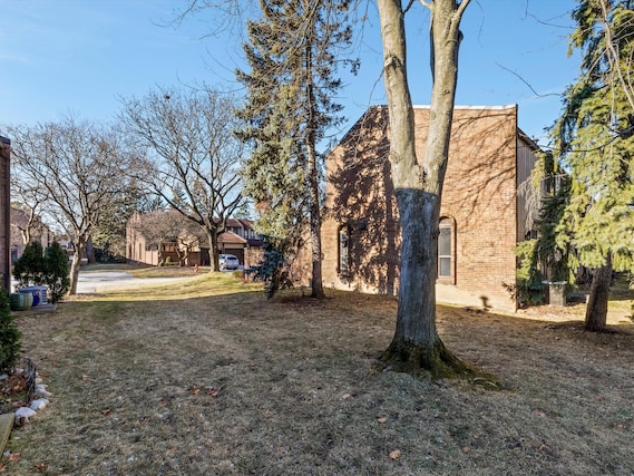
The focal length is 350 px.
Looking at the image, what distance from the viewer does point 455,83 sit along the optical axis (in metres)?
5.05

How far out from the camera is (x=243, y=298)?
1317 centimetres

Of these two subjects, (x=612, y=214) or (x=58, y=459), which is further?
(x=612, y=214)

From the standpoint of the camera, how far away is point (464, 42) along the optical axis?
5.28 meters

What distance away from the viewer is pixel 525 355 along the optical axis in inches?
245

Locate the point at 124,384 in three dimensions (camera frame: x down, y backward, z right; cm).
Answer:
(196, -472, -258)

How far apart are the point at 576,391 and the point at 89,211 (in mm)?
16952

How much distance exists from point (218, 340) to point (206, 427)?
146 inches

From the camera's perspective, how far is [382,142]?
13347mm

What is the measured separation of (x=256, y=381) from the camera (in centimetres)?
480

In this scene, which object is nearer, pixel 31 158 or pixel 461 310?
pixel 461 310

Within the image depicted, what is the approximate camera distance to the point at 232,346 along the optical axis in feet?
22.1

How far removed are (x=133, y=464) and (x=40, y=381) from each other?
2.74 m

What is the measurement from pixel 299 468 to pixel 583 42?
33.0 feet

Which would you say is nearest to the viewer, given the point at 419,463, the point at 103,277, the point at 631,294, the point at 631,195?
the point at 419,463

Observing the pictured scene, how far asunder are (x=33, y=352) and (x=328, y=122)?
9.93 meters

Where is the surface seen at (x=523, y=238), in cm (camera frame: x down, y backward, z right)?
(0, -1109, 648)

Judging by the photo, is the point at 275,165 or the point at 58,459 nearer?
the point at 58,459

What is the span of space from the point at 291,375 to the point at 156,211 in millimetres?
34674

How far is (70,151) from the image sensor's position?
14766 mm

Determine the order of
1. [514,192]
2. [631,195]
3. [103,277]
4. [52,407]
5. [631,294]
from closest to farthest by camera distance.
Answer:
[52,407] < [631,195] < [514,192] < [631,294] < [103,277]

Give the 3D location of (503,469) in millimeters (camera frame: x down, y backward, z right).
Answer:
(1919, -2920, 1541)

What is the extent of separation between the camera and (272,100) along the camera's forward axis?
457 inches
